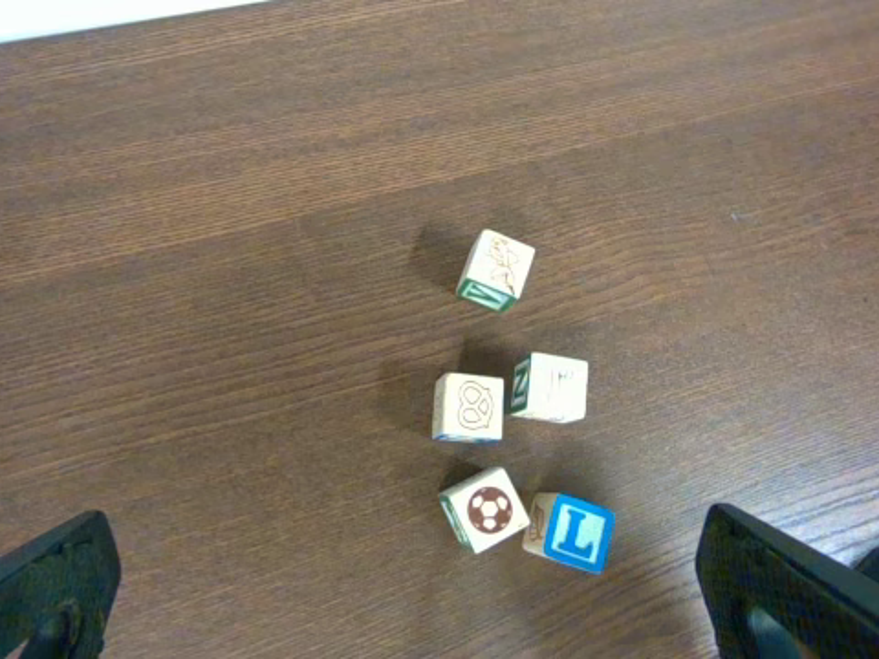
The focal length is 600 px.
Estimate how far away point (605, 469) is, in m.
0.324
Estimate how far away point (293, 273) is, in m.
0.329
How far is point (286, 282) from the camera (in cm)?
32.7
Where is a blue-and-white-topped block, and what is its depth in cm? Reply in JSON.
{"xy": [570, 529], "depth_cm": 28.2}
